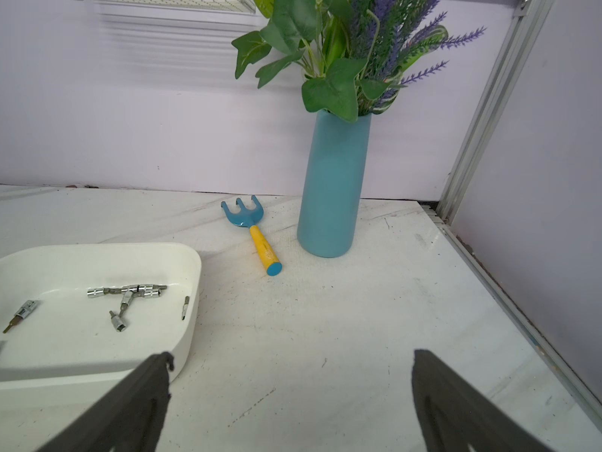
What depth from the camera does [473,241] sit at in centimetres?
54.6

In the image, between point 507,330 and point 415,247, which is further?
point 415,247

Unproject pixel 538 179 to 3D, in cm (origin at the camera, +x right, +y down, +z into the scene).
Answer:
(37.6, -6.9, 42.1)

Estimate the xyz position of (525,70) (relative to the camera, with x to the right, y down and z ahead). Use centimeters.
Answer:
(37.6, -24.4, 44.2)

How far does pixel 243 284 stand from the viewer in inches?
14.66

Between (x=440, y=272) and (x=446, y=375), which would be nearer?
(x=446, y=375)

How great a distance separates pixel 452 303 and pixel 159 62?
599mm

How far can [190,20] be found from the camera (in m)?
0.40

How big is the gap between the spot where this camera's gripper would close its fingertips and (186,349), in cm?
20.3

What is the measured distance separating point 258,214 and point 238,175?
0.12m

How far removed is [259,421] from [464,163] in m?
0.57

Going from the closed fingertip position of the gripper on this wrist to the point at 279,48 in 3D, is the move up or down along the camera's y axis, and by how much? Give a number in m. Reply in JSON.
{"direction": "up", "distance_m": 0.220}

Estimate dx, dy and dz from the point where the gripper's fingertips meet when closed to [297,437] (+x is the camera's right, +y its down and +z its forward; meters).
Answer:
(0.000, 0.135, 0.145)

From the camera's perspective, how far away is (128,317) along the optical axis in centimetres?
31.0

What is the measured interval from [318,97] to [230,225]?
0.31 m

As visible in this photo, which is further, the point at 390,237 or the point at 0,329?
the point at 390,237

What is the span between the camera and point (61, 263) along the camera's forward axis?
0.31 metres

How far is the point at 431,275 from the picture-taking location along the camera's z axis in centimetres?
42.6

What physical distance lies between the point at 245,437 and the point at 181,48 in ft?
1.72

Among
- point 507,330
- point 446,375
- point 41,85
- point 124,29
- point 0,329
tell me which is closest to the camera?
point 446,375

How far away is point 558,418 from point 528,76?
1.511ft

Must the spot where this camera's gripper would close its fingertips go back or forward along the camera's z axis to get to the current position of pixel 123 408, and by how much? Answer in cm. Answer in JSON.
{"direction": "back", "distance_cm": 2.7}

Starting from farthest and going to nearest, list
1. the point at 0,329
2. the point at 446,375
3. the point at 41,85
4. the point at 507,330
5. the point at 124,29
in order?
the point at 41,85, the point at 124,29, the point at 507,330, the point at 0,329, the point at 446,375

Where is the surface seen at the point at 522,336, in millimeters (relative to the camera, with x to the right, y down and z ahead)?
(291, 135, 353)

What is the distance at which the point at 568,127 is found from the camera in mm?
383

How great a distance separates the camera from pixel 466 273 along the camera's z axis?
17.23 inches

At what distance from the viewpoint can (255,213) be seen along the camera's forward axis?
1.579 feet
